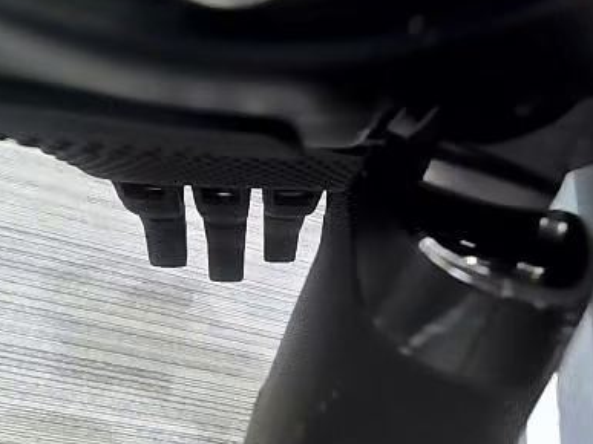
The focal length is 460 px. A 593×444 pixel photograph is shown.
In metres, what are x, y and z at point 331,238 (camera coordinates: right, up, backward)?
(0.006, -0.003, -0.079)

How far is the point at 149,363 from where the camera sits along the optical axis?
1.692ft

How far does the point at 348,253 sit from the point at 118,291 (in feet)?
1.699

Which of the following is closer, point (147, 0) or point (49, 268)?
point (147, 0)

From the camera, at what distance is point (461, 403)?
6.5cm

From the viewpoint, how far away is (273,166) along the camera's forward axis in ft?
0.261

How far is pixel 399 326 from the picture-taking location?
66 mm

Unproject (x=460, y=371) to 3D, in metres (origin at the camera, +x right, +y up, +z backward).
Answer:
(0.023, -0.021, -0.064)

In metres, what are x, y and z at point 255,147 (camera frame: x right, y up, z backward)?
(-0.006, 0.011, -0.073)

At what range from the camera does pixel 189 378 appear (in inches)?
20.50

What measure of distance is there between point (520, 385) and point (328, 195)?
0.041 meters

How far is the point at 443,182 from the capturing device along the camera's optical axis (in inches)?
2.69

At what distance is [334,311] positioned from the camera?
0.074 metres

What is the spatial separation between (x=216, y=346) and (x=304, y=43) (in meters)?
0.523

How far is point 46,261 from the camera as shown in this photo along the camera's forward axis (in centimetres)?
53.0

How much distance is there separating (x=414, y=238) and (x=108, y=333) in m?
0.523

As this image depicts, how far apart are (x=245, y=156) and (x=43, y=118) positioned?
29 millimetres

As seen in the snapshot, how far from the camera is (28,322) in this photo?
50.1cm

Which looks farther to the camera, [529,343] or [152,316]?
[152,316]

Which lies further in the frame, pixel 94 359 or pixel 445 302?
pixel 94 359
